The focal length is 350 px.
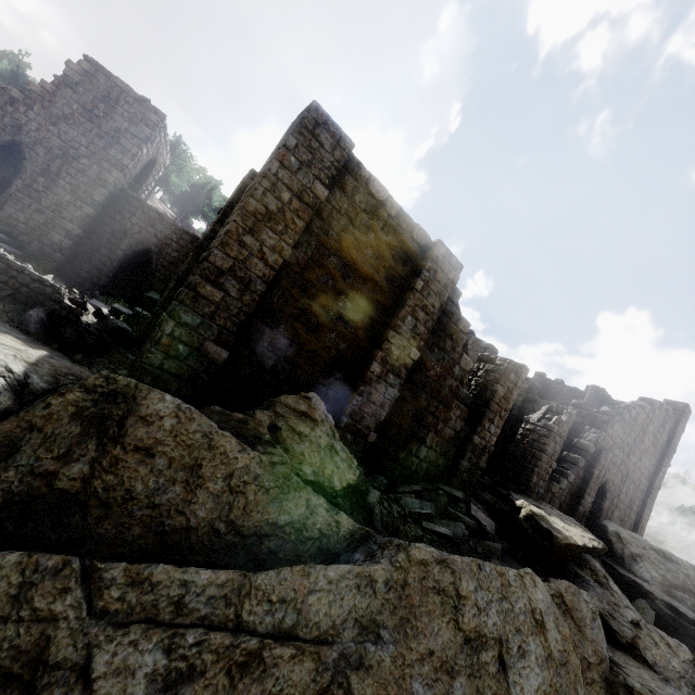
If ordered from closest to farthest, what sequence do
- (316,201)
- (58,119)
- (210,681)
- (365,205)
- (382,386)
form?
(210,681) < (316,201) < (365,205) < (382,386) < (58,119)

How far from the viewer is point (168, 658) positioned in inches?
146

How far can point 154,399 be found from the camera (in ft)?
17.1

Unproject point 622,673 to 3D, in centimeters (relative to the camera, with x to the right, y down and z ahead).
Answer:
(606, 718, 764)

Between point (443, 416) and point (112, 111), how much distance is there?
893 inches

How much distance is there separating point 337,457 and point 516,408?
19021 millimetres

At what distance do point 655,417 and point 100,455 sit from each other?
28.5 metres

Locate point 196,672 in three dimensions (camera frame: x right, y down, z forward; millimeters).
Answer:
(-1640, 3521, 3762)

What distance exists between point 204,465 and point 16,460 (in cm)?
218

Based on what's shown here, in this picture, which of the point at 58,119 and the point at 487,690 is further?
the point at 58,119

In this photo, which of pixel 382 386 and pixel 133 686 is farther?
pixel 382 386

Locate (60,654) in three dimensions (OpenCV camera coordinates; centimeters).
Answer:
(-279, 298, 337)

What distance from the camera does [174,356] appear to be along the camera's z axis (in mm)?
6887

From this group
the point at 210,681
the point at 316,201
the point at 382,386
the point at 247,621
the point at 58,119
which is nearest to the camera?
the point at 210,681

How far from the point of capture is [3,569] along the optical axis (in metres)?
3.35

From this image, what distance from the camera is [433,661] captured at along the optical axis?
16.8 feet

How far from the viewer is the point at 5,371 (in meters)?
4.84

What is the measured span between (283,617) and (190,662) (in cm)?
115

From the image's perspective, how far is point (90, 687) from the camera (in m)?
3.37

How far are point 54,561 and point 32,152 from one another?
22.1m

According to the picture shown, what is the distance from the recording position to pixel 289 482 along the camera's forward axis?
19.1 ft

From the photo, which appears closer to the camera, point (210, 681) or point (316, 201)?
point (210, 681)

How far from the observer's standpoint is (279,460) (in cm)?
585
